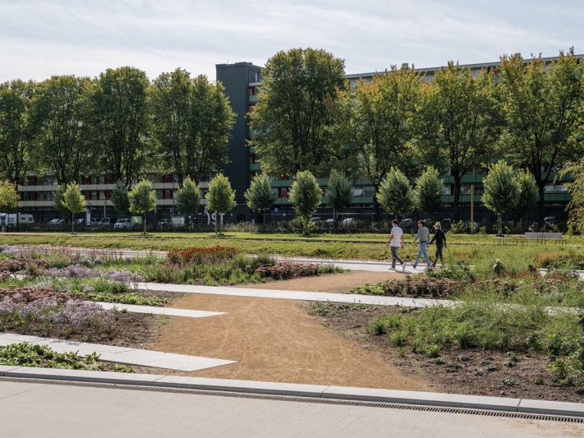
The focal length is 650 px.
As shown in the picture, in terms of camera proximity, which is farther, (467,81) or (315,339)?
(467,81)

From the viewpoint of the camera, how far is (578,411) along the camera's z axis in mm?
7222

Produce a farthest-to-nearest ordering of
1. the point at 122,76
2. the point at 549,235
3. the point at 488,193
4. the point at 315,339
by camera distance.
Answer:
the point at 122,76 → the point at 488,193 → the point at 549,235 → the point at 315,339

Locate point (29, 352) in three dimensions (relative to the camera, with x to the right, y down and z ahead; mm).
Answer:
(-4157, 2124, 10295)

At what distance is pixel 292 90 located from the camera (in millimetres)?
65380

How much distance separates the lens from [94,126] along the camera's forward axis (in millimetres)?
73301

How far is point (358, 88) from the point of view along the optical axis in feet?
215

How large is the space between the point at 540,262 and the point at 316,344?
15.0m

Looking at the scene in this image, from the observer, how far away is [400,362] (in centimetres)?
1001

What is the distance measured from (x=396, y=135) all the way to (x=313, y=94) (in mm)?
9660

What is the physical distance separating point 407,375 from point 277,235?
40015 millimetres

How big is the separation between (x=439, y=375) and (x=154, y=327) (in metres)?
6.15

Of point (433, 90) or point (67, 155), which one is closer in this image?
point (433, 90)

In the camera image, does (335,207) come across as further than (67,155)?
No

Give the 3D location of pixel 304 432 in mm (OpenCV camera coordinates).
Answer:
(123, 2139, 6533)

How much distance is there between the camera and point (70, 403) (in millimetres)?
7614

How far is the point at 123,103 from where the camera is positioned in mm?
73153

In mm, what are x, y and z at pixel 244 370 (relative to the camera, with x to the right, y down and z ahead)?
(-699, 2217, 9555)

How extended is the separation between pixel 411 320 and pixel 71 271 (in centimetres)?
1293

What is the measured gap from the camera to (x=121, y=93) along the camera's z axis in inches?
2897

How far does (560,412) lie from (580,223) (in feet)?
27.3

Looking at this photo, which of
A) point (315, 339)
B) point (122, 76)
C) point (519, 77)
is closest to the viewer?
point (315, 339)

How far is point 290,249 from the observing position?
110 ft
